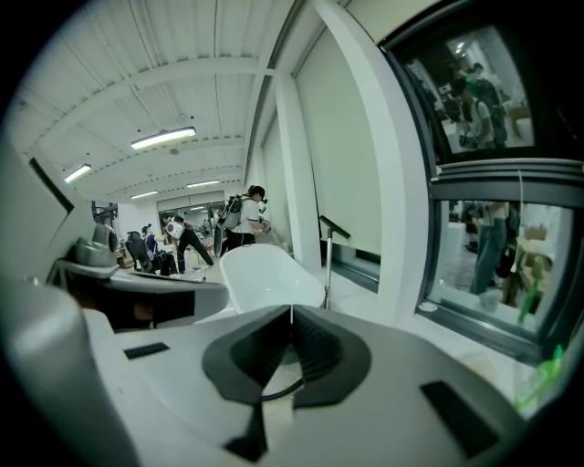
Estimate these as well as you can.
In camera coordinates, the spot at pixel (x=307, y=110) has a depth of 1.01 meters.
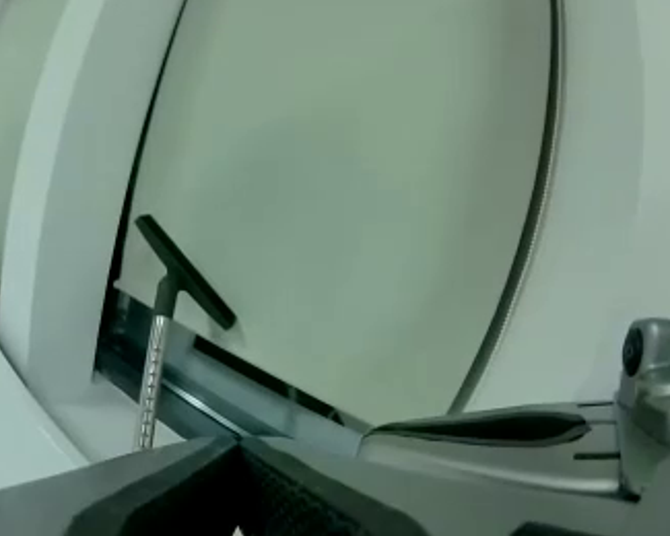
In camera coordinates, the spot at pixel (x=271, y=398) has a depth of 0.85 meters.
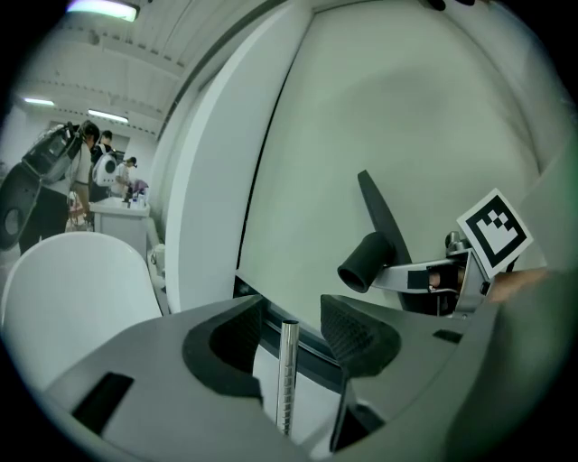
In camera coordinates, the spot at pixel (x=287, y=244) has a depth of 0.37 meters.
